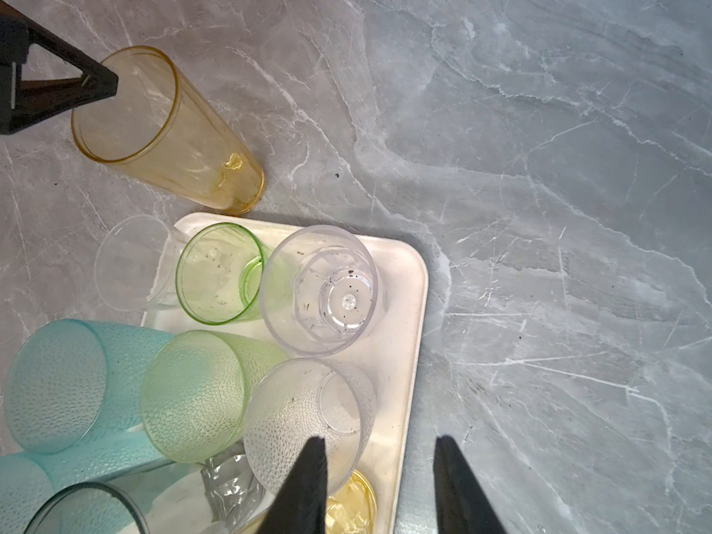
Query: How wide is the pale blue tumbler at x=74, y=380, for grasping purposes?
1. 4.1 cm 2. 8.6 cm 3. 17.9 cm
Result: 2.
Query: Depth reading at the pale blue tumbler at x=74, y=380?
1. 14.0 cm 2. 37.0 cm 3. 8.6 cm 4. 22.8 cm
Result: 4.
